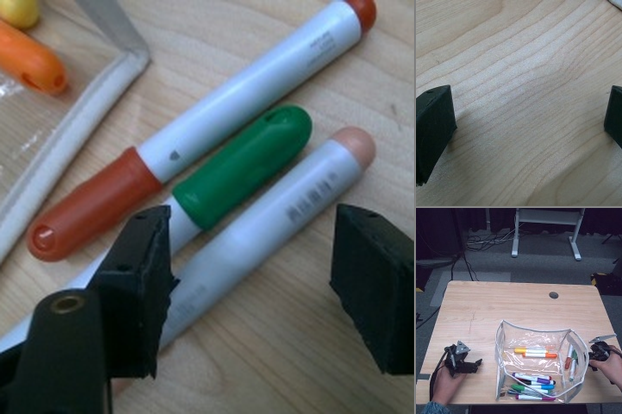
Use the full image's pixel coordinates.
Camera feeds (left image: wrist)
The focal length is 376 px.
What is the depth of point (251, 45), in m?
0.135
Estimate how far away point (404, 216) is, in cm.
11.4
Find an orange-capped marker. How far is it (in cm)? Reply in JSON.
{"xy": [192, 144], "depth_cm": 11.6}
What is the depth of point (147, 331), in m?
0.071
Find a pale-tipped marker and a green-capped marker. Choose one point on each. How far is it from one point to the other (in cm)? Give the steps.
Pale-tipped marker: at (269, 228), depth: about 10.7 cm
Green-capped marker: at (240, 169), depth: about 11.2 cm
Difference in the image plane: about 1.9 cm
Depth difference = 11.2 - 10.7 = 0.5 cm
Total distance = sqrt(difference in the image plane^2 + depth difference^2) = sqrt(1.9^2 + 0.5^2) = 2.0 cm
